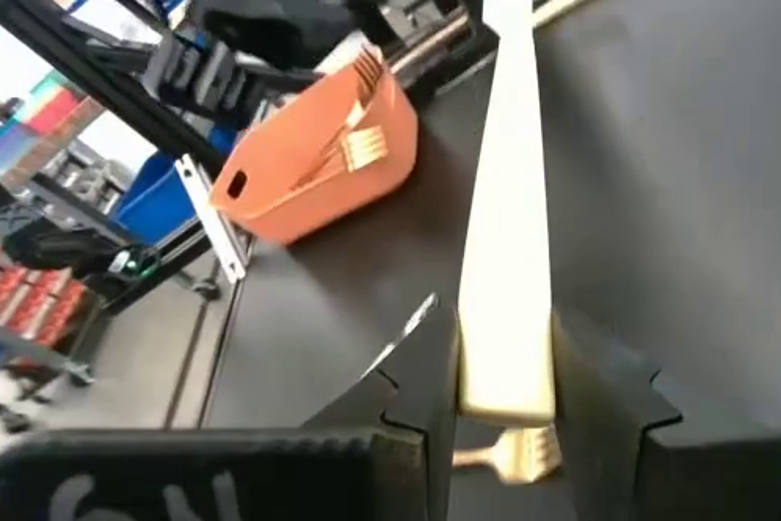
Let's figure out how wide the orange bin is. Approx. 7.7 inches.
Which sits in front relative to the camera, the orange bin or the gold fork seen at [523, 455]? The gold fork.
